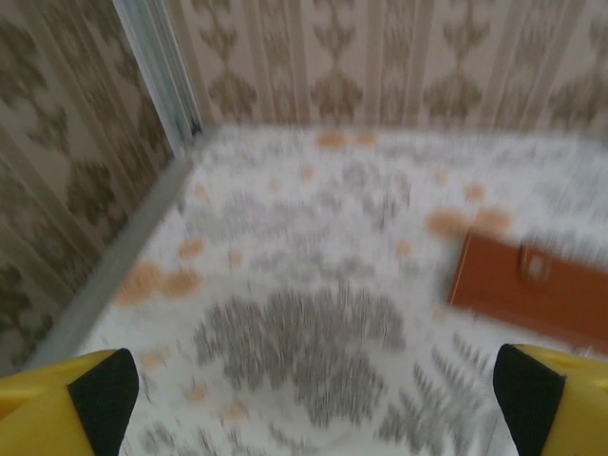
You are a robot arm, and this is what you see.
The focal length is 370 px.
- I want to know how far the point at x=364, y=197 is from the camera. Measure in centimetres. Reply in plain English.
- The z-distance from the camera to the point at x=364, y=197 is 37.1 cm.
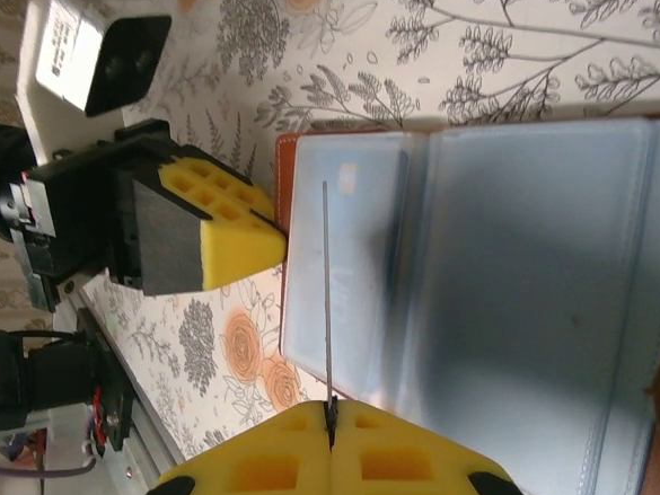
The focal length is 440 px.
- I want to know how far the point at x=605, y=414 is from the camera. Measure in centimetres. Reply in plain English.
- The z-distance from the camera to the point at x=605, y=414 is 10.2 cm.
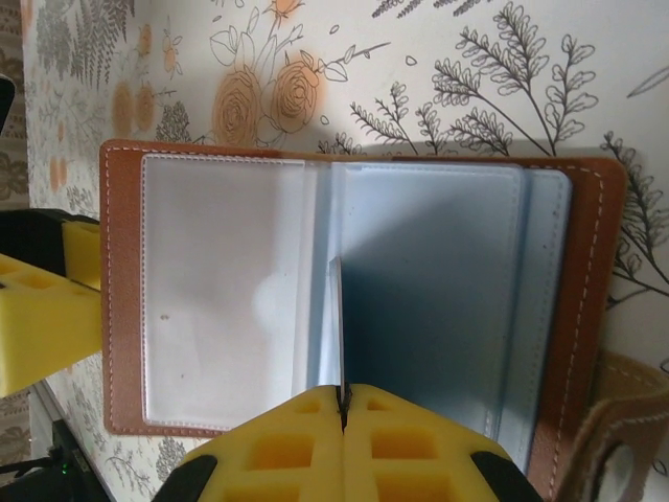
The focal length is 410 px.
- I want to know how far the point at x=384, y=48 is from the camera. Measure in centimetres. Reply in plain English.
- The z-distance from the camera to the point at x=384, y=48 is 12.4 cm.
